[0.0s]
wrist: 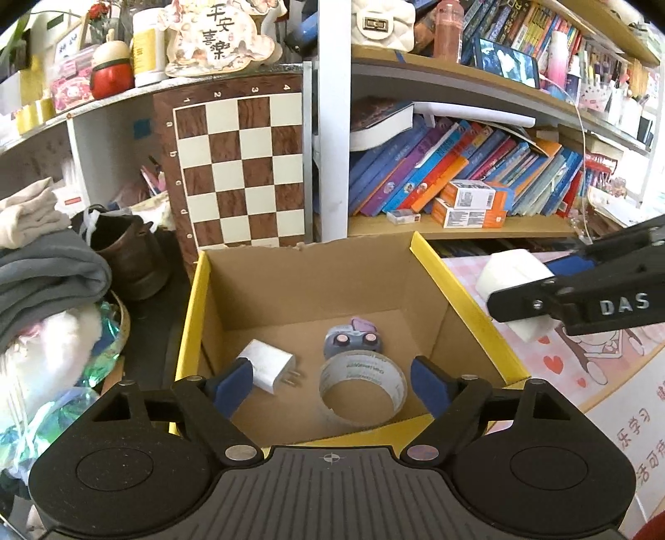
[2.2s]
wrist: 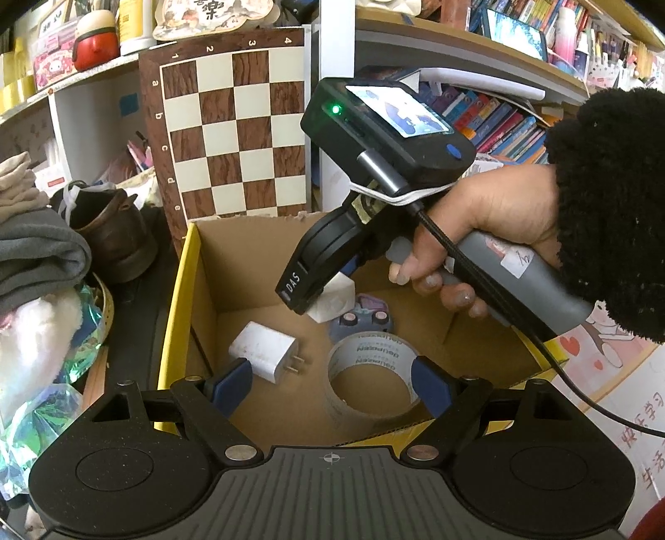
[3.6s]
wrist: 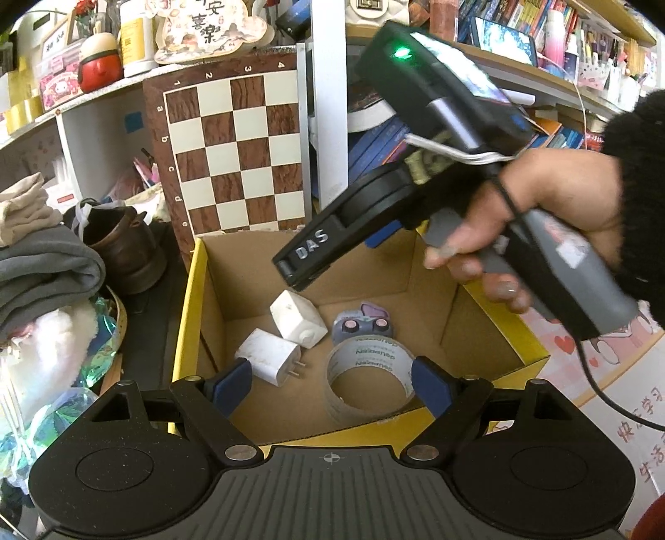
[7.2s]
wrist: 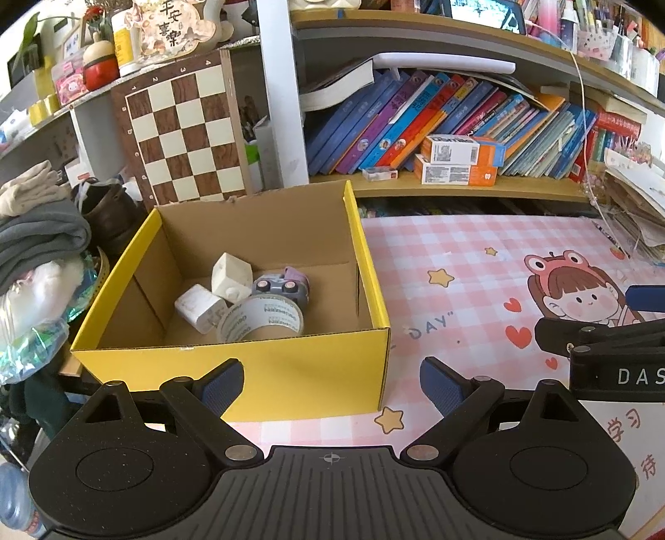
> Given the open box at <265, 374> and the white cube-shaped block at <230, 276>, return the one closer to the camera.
the open box
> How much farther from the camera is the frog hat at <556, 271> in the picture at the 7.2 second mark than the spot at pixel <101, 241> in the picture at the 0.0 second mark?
7.2 centimetres
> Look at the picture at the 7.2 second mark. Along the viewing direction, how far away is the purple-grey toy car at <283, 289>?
about 31.7 centimetres
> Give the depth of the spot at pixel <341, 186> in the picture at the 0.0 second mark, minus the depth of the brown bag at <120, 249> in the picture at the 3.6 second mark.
13.4 centimetres
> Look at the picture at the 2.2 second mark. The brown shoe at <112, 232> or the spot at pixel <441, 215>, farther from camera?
the brown shoe at <112, 232>
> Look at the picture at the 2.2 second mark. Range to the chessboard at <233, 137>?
about 24.2 centimetres
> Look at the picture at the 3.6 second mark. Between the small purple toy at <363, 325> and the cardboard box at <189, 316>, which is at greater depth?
the small purple toy
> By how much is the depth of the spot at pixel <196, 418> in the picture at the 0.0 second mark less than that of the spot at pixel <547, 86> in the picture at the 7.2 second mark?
37.6 centimetres
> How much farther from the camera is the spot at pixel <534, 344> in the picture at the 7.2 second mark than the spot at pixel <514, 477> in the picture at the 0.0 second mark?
24.4 centimetres
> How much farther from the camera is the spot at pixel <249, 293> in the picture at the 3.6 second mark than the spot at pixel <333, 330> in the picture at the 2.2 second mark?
5.2 centimetres
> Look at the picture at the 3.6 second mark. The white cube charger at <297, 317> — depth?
about 29.8 centimetres
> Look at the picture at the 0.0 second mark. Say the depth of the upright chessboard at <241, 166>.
about 28.2 centimetres
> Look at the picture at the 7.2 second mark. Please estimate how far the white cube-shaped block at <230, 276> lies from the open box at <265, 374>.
about 16.8 centimetres
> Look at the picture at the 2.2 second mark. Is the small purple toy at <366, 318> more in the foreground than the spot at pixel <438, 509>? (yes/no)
no
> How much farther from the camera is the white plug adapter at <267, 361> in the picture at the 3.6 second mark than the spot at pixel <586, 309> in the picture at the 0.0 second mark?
18.6 centimetres
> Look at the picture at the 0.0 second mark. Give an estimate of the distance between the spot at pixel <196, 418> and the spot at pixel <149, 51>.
about 47.4 centimetres
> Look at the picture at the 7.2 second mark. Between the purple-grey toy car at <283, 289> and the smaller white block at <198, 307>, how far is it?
about 10.1 centimetres
